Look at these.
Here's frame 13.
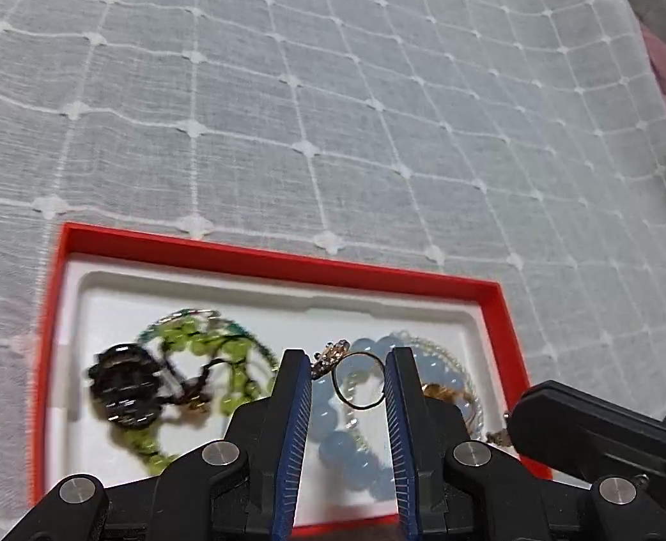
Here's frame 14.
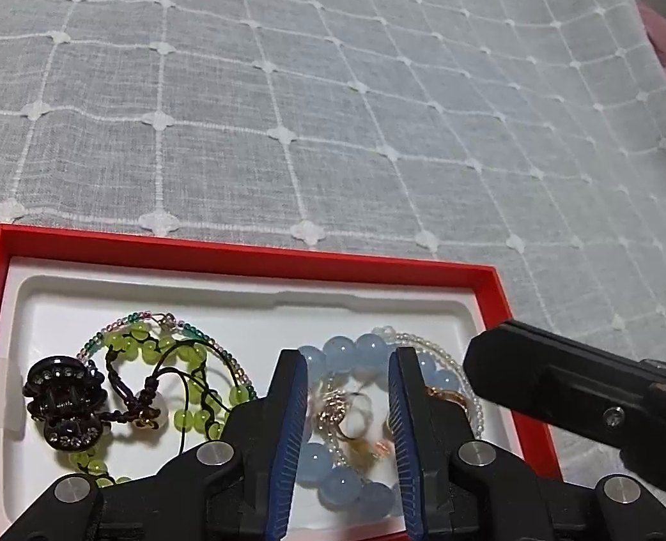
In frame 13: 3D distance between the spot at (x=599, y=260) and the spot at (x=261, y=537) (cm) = 38.7
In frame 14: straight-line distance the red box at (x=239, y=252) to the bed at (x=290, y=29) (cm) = 28.1
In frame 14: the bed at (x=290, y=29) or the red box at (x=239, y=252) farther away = bed
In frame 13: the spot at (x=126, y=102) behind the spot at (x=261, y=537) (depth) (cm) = 17.2
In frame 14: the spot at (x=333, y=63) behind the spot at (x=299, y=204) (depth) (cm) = 9.8
